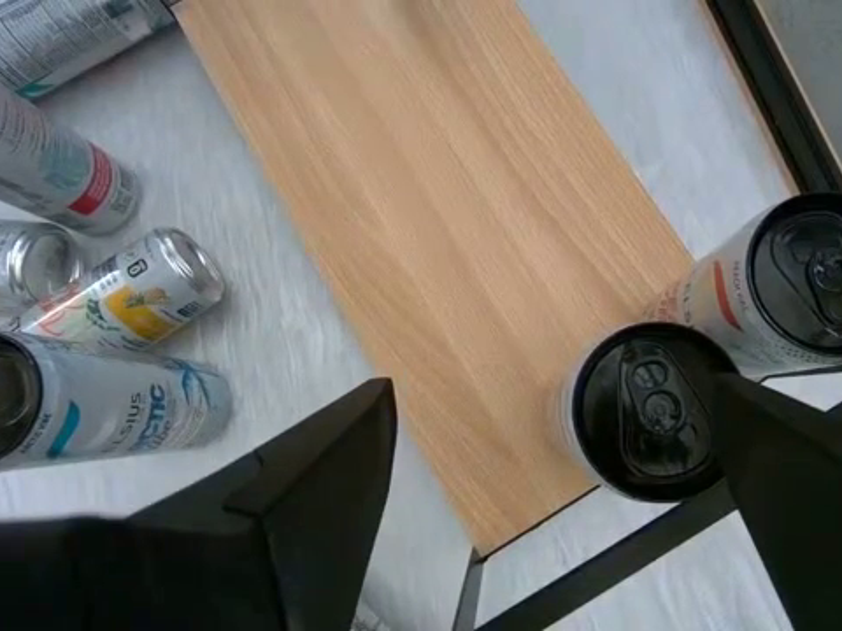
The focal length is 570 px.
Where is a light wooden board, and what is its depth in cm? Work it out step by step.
Location: (495, 248)
Endpoints: (329, 280), (599, 127)
Apparent size = sqrt((599 - 329)**2 + (280 - 127)**2) = 310 px
Physical size ~ 19.0 cm
Distance = focal length * physical size / apparent size = 570 * 19.0 / 310 = 34.9 cm
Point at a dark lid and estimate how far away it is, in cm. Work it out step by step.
Location: (644, 384)
Endpoints: (638, 499), (661, 323)
Apparent size = sqrt((661 - 638)**2 + (499 - 323)**2) = 177 px
Physical size ~ 5.3 cm
Distance = focal length * physical size / apparent size = 570 * 5.3 / 177 = 17.1 cm
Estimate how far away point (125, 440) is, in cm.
27.1
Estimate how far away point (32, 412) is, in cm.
21.8
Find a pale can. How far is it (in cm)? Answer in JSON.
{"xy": [48, 404], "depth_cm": 22.2}
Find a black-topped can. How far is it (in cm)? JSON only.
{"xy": [800, 297], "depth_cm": 17.9}
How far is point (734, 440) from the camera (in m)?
0.097
